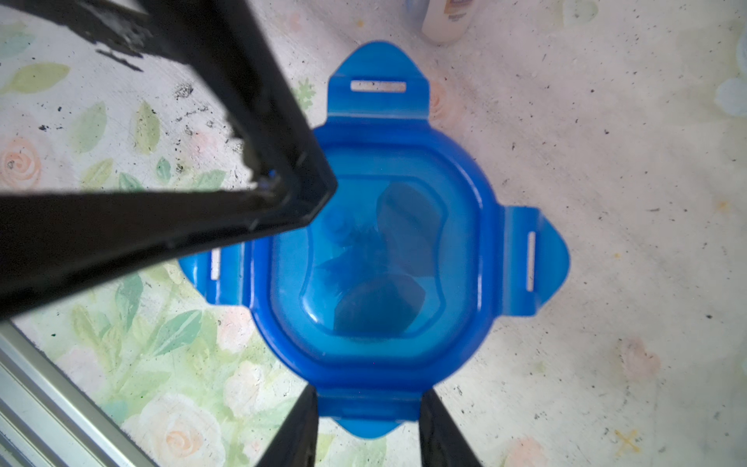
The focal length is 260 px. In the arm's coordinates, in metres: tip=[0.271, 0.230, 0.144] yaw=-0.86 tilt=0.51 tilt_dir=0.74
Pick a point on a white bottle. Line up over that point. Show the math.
White bottle: at (446, 18)
Going straight down, the gripper lands at: (368, 384)
Error right in the picture ≈ 0.061 m
Error up in the picture ≈ 0.229 m
Picture right, in the arm's axes = (cos(yaw), sin(yaw)) = (cos(-0.86), sin(-0.86)) = (0.652, -0.758)
Picture up, in the arm's axes = (-sin(yaw), cos(yaw)) = (0.758, 0.652)
Move = error right × picture right + error up × picture up = 0.061 × (0.652, -0.758) + 0.229 × (0.758, 0.652) = (0.213, 0.103) m
Goal = tip + move = (0.271, 0.230) + (0.213, 0.103) = (0.484, 0.333) m
Length of the move = √(0.213² + 0.103²) = 0.237 m
Already lined up (within 0.02 m)? 0.237 ≥ 0.02, so no
